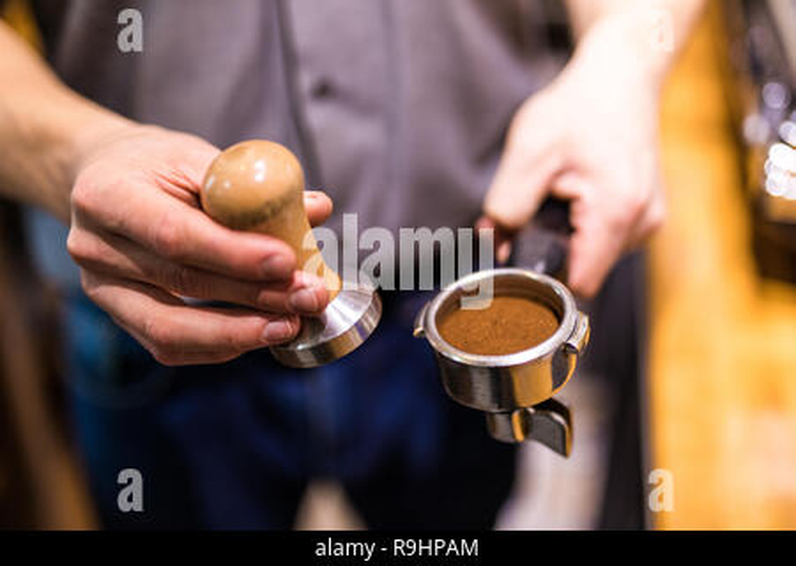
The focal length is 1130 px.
I need the actual distance from pixel column 363, row 50 to the coffee tamper seen at column 283, row 216, not the on-screen one. Measure in millimeters. No need to be exact. Answer: about 247 millimeters
I need the actual distance from the stainless steel tamper base seen at column 333, row 329 to pixel column 262, row 229, not the on-screen one. Measure in millimeters. No need to be exact. Answer: about 61 millimeters
I need the actual distance from pixel column 427, row 151 to pixel column 427, row 98, not the on-screen one. Measure in millimeters. No need to be exact. Answer: about 41 millimeters
